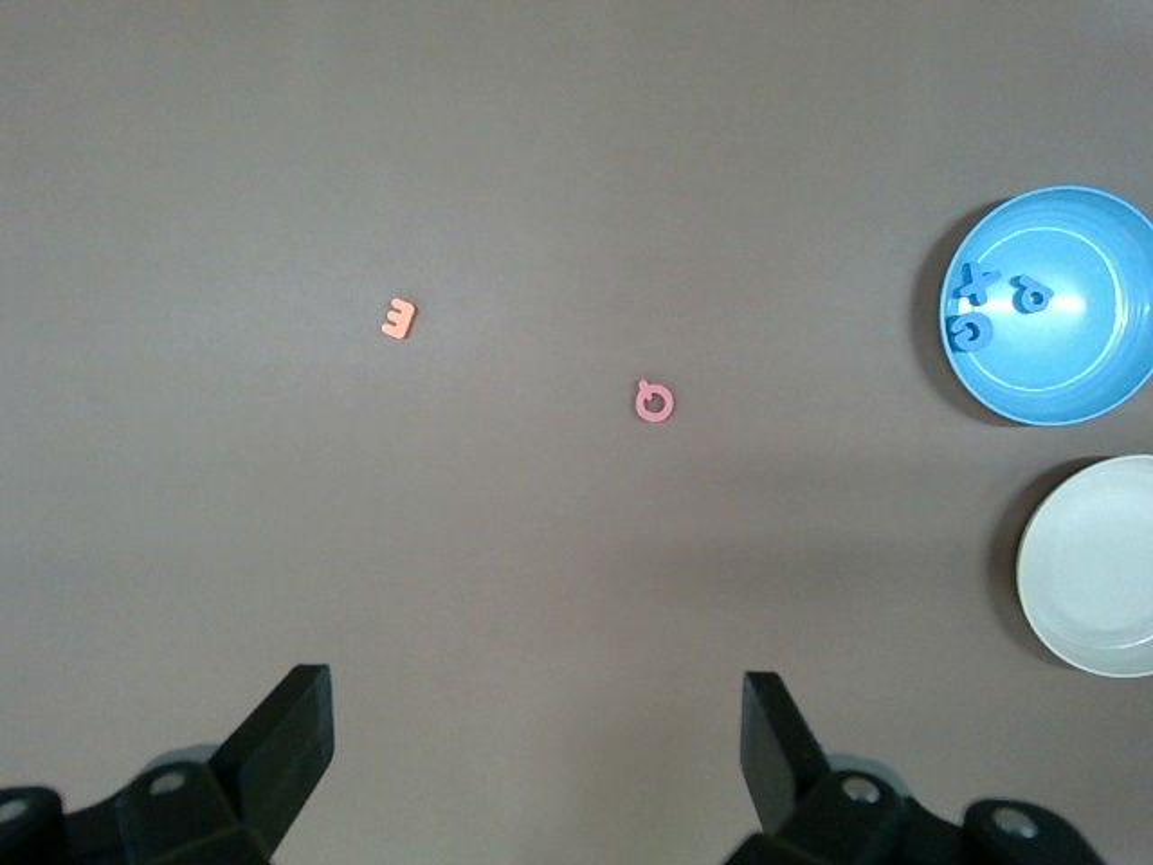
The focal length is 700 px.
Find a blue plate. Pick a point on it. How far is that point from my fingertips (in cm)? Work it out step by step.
Where the fingertips would meet: pixel (538, 704), depth ≈ 16.4 cm
Blue plate: pixel (1047, 296), depth ≈ 59.9 cm
Forward = object depth - fingertip depth = 59.9 - 16.4 = 43.5 cm
Right of the fingertips ≈ 41.3 cm
Down from the fingertips ≈ -18.7 cm
Total distance = √(forward² + right² + down²) = √(43.5² + 41.3² + (-18.7)²) = 62.8 cm
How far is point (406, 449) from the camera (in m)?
0.623
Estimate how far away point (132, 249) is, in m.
0.608
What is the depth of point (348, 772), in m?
0.653
